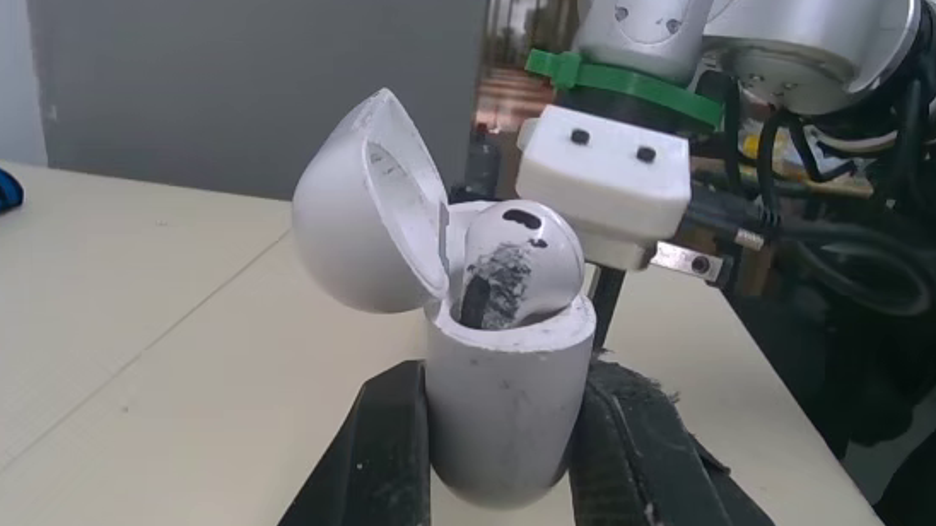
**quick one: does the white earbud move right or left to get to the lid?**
left

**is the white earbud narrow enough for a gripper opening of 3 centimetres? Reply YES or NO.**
YES.

